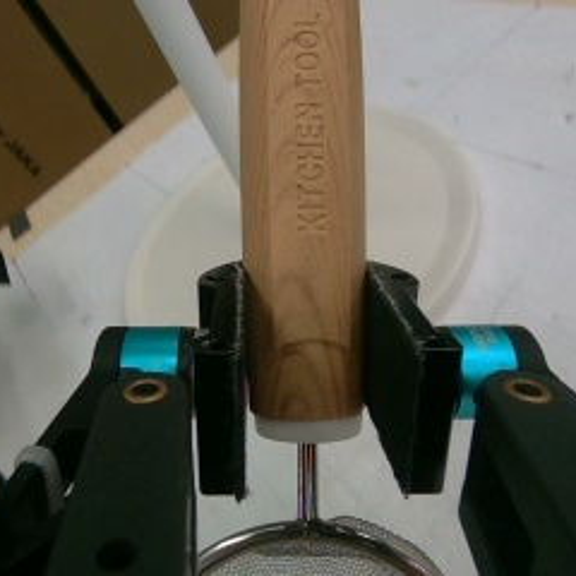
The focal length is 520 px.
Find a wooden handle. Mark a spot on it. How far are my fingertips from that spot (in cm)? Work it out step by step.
Where the fingertips would meet: pixel (289, 327), depth ≈ 11.2 cm
Wooden handle: pixel (301, 51), depth ≈ 9.6 cm
Forward = object depth − fingertip depth = 9.6 − 11.2 = -1.6 cm
Right of the fingertips ≈ 0.1 cm
Down from the fingertips ≈ -5.2 cm
Total distance = √(forward² + right² + down²) = √((-1.6)² + 0.1² + (-5.2)²) = 5.4 cm
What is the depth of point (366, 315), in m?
0.10
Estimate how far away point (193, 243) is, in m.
0.32
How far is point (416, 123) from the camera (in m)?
0.30
